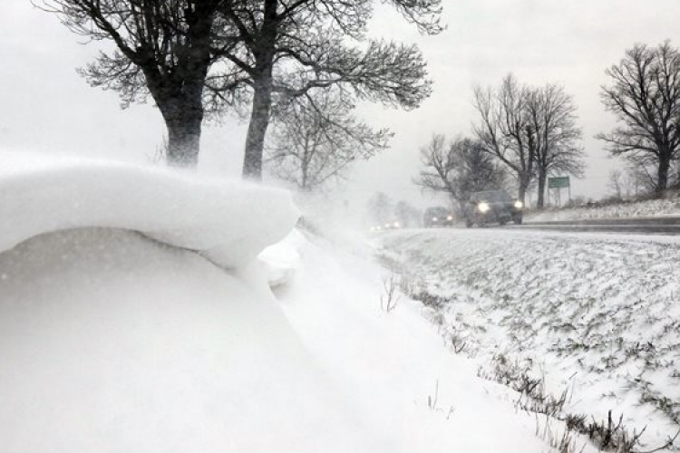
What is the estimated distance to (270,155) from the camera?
856 inches

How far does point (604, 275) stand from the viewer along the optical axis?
6.24 meters

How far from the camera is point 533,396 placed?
3.60m

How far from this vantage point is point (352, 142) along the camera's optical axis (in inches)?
449

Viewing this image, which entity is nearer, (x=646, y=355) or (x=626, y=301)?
(x=646, y=355)

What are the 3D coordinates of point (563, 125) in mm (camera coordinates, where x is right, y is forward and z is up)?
(20122, 37656, 9102)

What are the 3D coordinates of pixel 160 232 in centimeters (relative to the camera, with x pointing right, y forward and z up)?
(-67, 155, -2)

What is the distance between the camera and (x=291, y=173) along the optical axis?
28.8 meters

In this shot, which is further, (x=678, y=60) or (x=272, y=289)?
(x=678, y=60)

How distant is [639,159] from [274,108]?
3065 cm

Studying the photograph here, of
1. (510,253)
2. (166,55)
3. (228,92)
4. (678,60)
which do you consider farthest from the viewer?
(678,60)

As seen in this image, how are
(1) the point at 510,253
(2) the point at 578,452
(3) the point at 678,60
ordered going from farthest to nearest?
(3) the point at 678,60 → (1) the point at 510,253 → (2) the point at 578,452

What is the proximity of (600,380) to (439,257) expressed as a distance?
30.0 feet

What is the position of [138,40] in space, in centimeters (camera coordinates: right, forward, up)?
(-386, 800, 356)

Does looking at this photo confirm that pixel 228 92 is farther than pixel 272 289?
Yes

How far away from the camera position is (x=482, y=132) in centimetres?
3909

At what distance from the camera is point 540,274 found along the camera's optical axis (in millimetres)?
7605

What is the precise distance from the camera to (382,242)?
2536 centimetres

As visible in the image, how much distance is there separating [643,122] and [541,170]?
8579 mm

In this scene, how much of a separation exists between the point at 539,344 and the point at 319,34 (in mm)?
8554

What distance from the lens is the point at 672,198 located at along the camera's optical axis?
54.3ft

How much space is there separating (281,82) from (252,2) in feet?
7.41

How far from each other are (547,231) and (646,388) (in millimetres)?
9672
